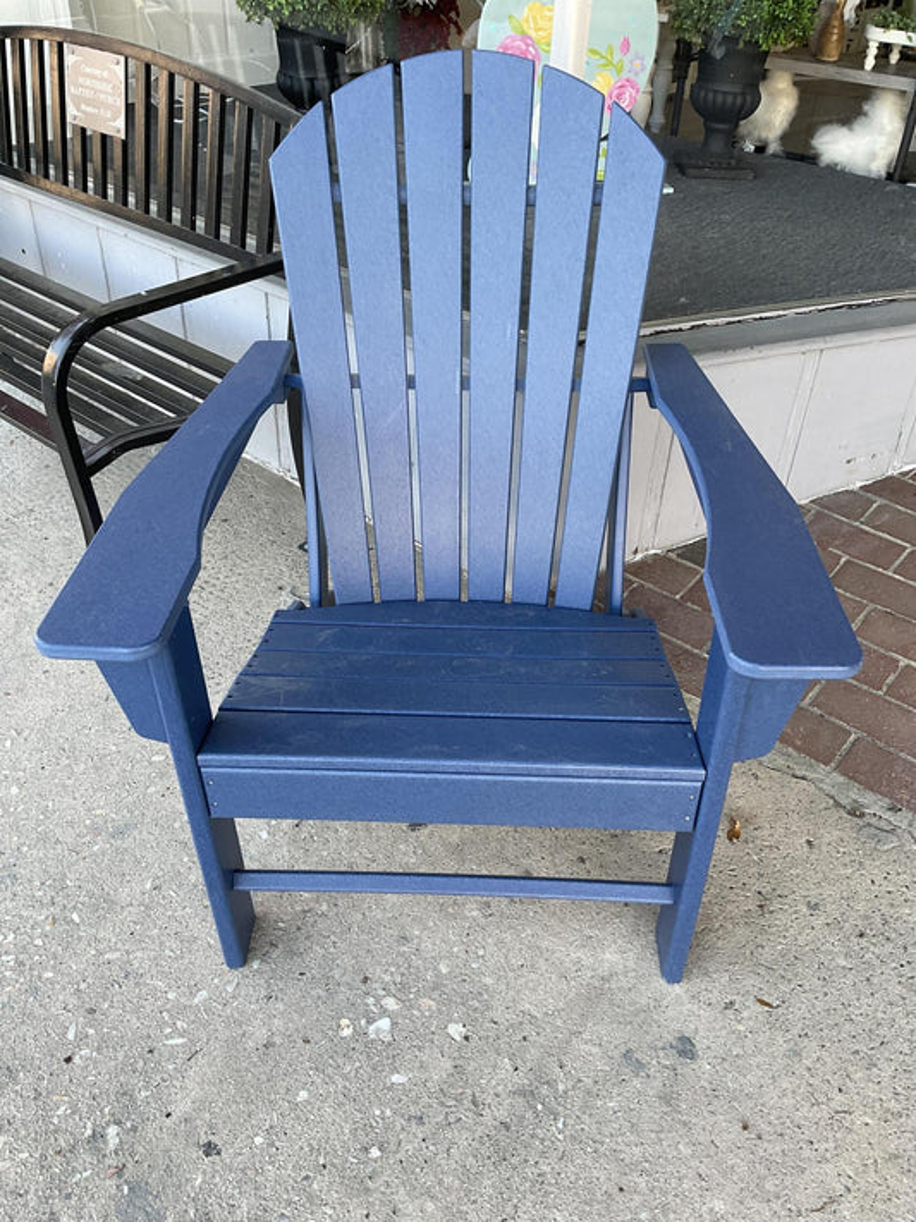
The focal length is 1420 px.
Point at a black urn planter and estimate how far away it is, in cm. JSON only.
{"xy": [724, 107], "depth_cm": 296.9}
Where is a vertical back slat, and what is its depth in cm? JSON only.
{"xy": [437, 299], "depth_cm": 178.7}
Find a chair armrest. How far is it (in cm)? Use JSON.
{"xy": [751, 540], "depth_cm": 151.1}
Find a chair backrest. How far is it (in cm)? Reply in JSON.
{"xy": [463, 325], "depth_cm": 191.5}
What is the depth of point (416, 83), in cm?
168.0
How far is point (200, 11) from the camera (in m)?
2.859
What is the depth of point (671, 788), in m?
1.558
